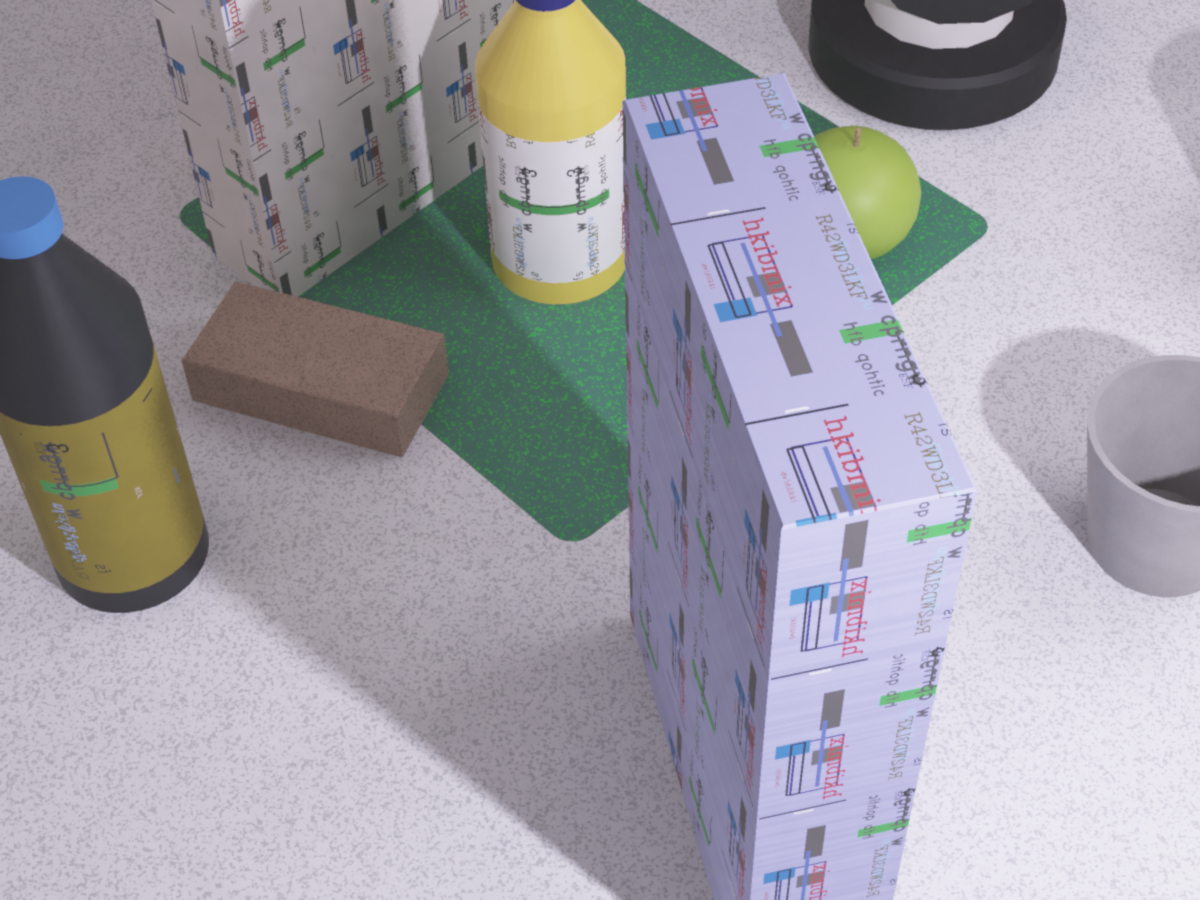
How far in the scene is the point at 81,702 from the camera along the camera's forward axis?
0.80 m

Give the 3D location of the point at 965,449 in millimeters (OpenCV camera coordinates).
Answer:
(168, 0, 882)

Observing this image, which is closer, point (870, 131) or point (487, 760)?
point (487, 760)

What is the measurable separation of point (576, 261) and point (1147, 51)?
1.204ft

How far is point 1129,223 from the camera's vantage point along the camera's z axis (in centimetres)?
97.5

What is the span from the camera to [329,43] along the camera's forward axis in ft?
2.86

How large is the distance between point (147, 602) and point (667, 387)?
1.021 feet

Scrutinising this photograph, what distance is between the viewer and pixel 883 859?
0.65 metres

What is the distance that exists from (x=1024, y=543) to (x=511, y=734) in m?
0.24

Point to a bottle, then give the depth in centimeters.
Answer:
[90,417], 73.8 centimeters

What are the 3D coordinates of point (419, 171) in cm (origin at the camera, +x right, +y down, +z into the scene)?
(-9.2, -14.1, 97.4)

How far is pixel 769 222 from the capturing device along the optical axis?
570 millimetres

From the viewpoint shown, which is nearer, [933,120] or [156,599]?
[156,599]

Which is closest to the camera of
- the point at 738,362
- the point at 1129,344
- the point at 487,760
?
the point at 738,362

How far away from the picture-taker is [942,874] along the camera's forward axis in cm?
74.4

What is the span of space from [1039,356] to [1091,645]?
166 millimetres

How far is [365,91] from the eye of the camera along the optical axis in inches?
35.80

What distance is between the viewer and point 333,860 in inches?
29.66
